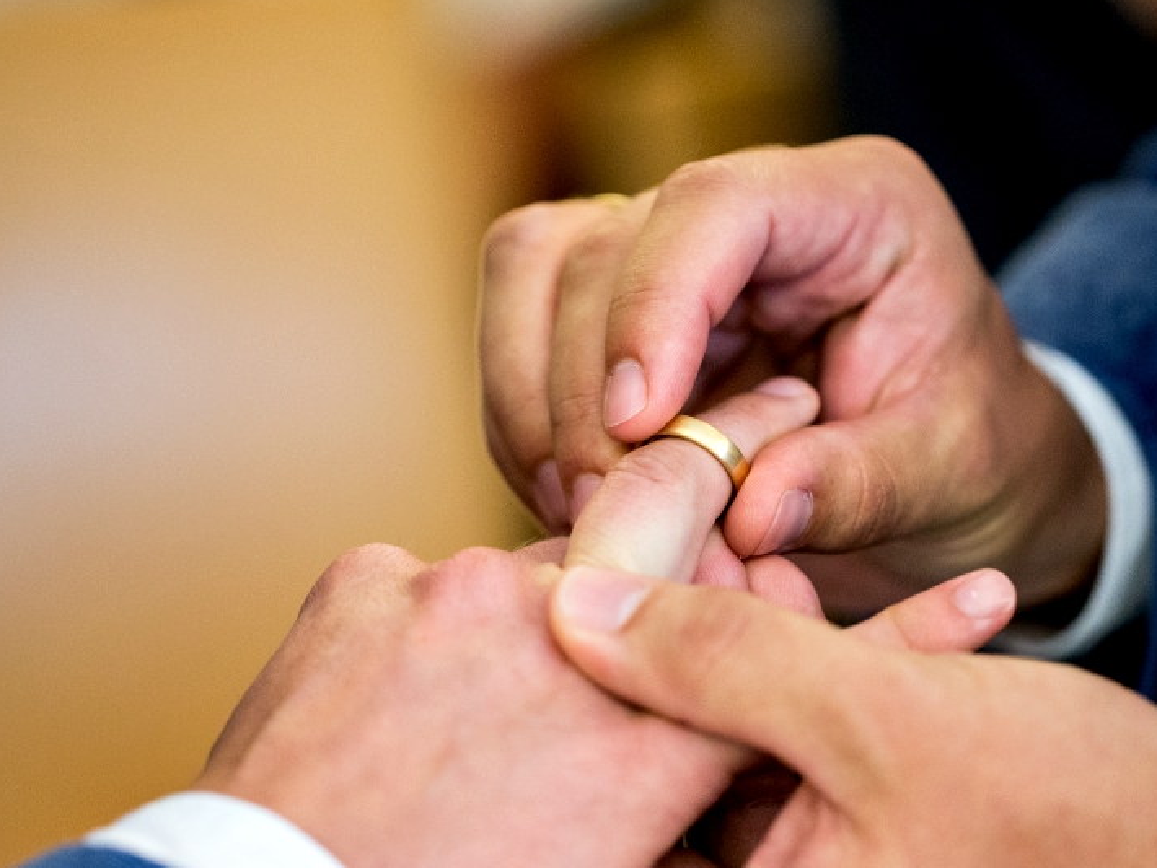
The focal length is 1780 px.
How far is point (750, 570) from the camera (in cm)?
30.9
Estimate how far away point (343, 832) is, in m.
0.245
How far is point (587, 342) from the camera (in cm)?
33.1
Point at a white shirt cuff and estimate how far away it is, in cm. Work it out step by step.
Position in the image: (1121, 517)
Endpoints: (1095, 644), (1102, 386)
Apparent size = sqrt((1102 - 1095)**2 + (644 - 386)**2) = 258 px
True size ~ 5.7 cm
Depth = focal length * true size / apparent size = 1780 * 5.7 / 258 = 39.3 cm
